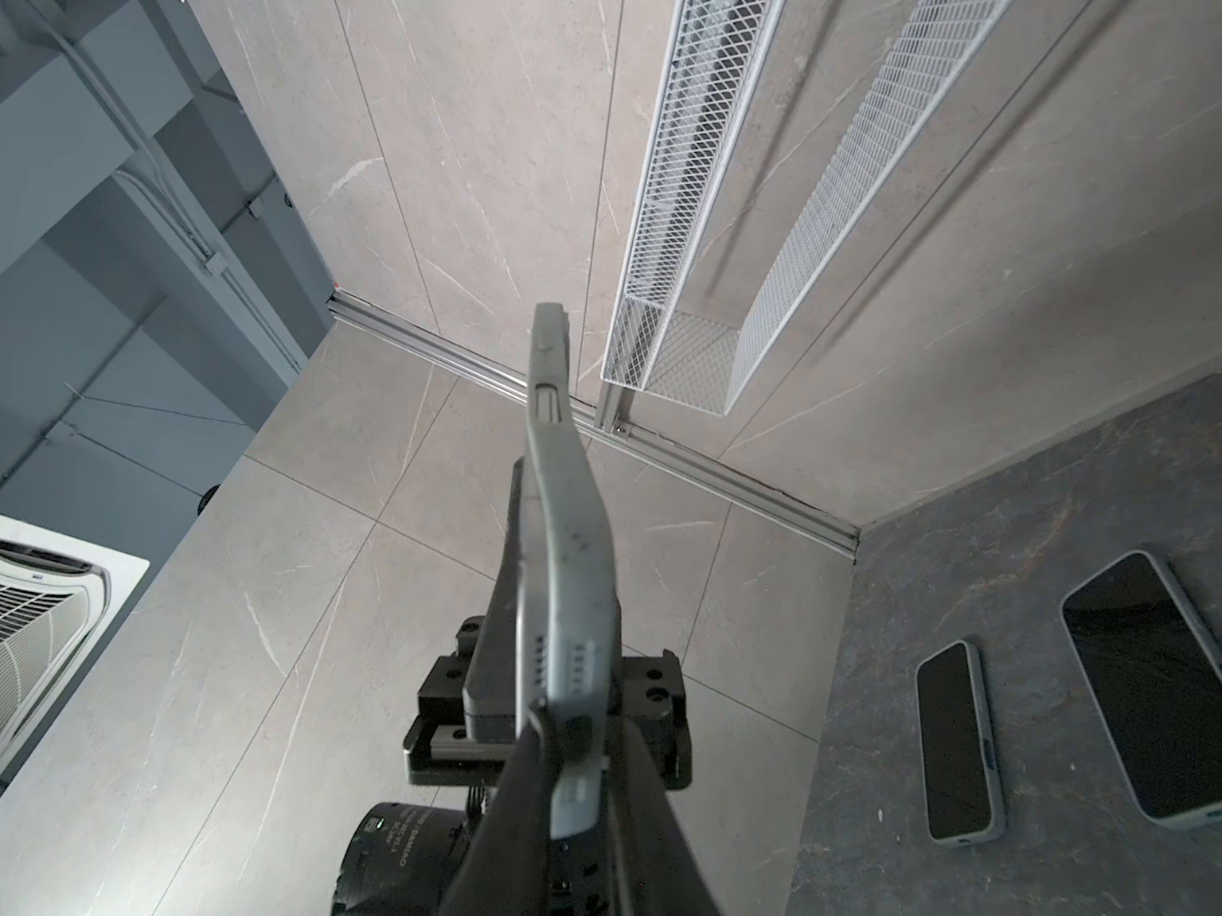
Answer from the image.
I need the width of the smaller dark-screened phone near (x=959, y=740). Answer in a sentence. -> That'd be about 6.4 centimeters.
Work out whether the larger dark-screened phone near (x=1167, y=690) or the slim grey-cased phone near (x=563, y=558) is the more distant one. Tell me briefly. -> Looks like the larger dark-screened phone.
